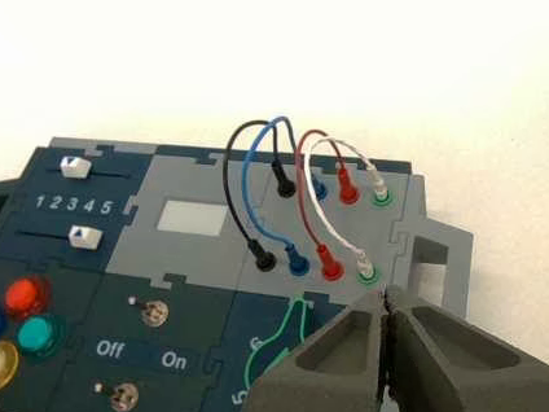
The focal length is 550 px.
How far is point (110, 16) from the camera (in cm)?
65.9
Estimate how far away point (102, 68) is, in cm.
61.6
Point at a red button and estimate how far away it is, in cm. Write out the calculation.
Pixel: (30, 292)
Edges: (5, 297), (49, 297)
Span in the image = 49 - 5 = 44 px
Real span ~ 2.8 cm
Distance from the camera = focal length * real span / span in the image = 550 * 2.8 / 44 = 35.0 cm
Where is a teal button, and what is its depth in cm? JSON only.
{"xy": [38, 334], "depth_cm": 35.3}
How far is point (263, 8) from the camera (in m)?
0.623
